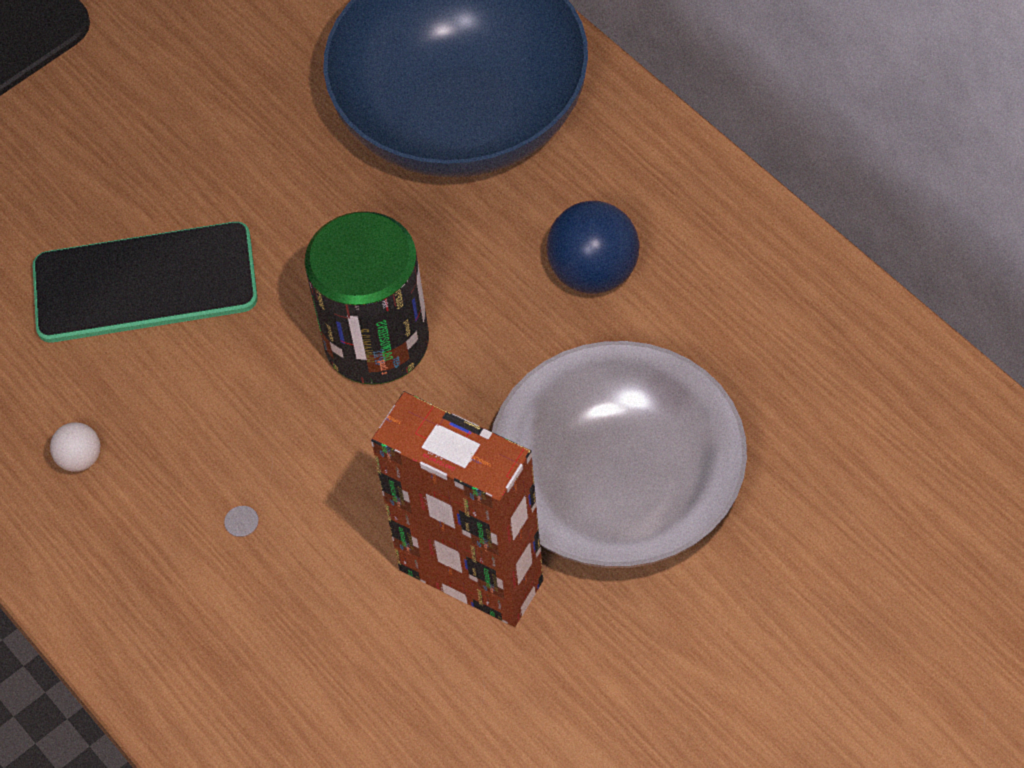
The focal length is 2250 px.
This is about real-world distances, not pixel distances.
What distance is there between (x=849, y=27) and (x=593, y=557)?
1.967 feet

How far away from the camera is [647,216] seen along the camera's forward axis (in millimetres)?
1621

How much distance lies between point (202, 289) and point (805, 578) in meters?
0.47

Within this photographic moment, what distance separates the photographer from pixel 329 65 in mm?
1632

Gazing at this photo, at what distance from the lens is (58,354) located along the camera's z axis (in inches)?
62.50

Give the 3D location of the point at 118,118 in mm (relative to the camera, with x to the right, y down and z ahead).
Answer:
(-296, -199, 1693)

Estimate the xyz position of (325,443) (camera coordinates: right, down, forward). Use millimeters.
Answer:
(-127, 41, 1539)

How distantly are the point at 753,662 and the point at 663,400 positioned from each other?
0.638ft

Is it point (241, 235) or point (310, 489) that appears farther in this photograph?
point (241, 235)

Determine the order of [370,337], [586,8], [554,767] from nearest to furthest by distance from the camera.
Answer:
[554,767] < [370,337] < [586,8]

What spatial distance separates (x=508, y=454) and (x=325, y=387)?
0.27 metres

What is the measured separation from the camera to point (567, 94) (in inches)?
64.70

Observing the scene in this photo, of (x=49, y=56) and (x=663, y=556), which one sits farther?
(x=49, y=56)

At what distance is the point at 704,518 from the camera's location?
4.828 ft

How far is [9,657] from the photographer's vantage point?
7.677 feet

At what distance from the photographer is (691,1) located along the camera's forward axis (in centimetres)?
202.9

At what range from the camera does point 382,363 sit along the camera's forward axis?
1.53 meters
